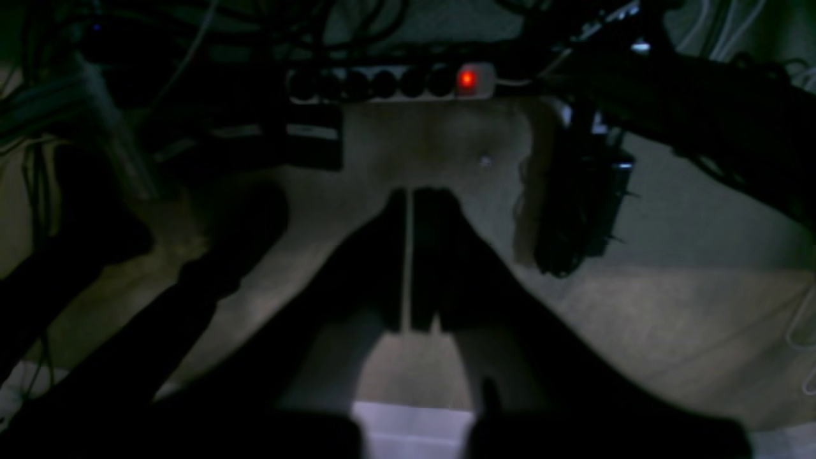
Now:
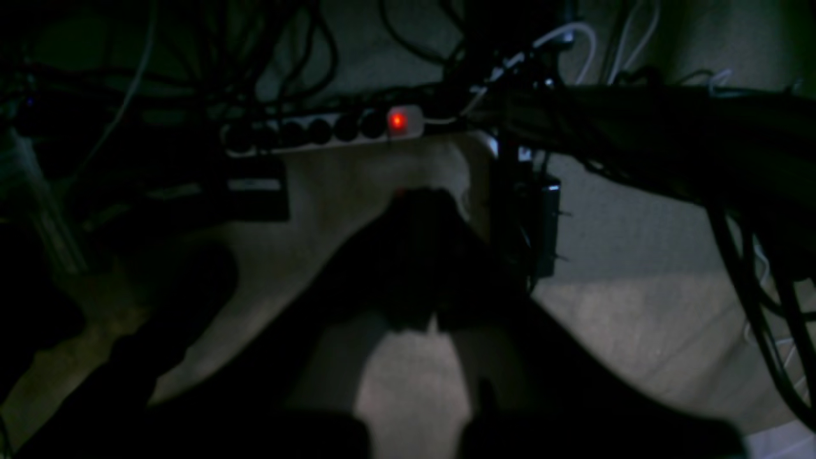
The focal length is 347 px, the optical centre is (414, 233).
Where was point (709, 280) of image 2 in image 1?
[773, 279]
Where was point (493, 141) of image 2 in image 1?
[567, 109]
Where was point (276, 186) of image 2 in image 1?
[333, 135]
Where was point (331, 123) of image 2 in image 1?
[398, 77]
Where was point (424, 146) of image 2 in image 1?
[489, 107]
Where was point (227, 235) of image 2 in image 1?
[282, 178]
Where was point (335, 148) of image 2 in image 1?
[397, 103]
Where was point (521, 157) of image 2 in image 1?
[596, 129]
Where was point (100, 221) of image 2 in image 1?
[168, 153]
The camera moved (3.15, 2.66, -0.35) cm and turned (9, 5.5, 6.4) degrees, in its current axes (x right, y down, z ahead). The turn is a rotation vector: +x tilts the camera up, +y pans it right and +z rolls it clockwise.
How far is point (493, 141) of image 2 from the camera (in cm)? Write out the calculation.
In image 1: (567, 109)
Lens distortion: small
Without the rotation = (567, 109) rotated by (-9, -5.5, -6.4) degrees = (512, 158)
Shift in x = 512 - 493 = 19 px
Pixels from centre = 512 - 414 = 98 px
Depth = (focal length * move right - pixels from centre * move ahead) / shift = (347 * 3.15 - 98 * (-0.35)) / 19 = (1093.05 - (-34.3)) / 19 = 1127.35 / 19 = 59.3 cm
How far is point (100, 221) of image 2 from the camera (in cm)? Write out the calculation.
In image 1: (168, 153)
Lens distortion: small
Without the rotation = (168, 153) rotated by (-9, -5.5, -6.4) degrees = (114, 236)
Shift in y = 236 - 221 = 15 px
Pixels from centre = 236 - 233 = 3 px
Depth = (focal length * move down - pixels from centre * move ahead) / shift = (347 * 2.66 - 3 * (-0.35)) / 15 = (923.02 - (-1.05)) / 15 = 924.07 / 15 = 61.6 cm
